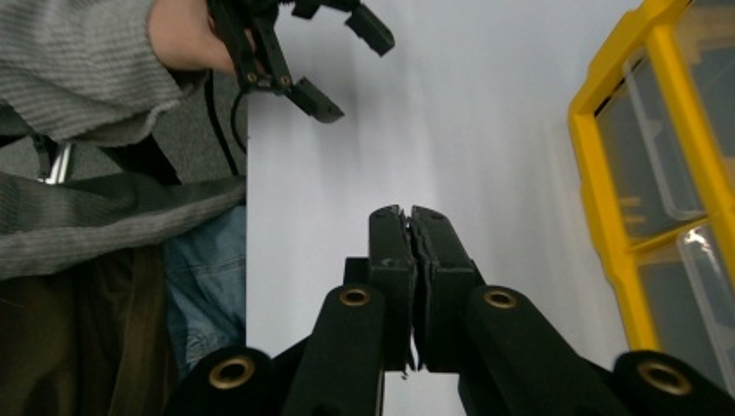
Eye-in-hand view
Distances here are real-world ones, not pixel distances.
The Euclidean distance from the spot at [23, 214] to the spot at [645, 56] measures 0.537 m.
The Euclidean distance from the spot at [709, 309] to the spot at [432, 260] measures 0.220 m.
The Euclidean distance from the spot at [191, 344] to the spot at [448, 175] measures 0.315 m.
